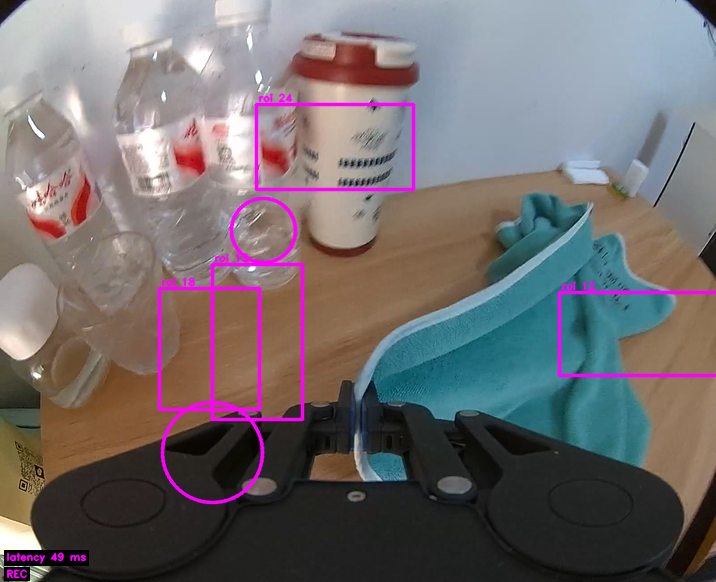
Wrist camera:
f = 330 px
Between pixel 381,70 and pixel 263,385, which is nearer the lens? pixel 381,70
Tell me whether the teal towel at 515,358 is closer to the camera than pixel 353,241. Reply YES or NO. YES
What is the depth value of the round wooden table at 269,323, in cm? 25.0 centimeters
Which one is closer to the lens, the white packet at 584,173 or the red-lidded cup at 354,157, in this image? the red-lidded cup
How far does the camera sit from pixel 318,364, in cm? 23.1 centimeters
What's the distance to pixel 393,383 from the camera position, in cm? 21.0 centimeters
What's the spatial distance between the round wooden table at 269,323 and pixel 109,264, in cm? 12.9 centimeters
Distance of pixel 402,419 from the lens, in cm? 10.1 centimeters
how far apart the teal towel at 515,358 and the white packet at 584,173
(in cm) 43.3 centimeters
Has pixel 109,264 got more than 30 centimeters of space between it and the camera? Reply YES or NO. NO
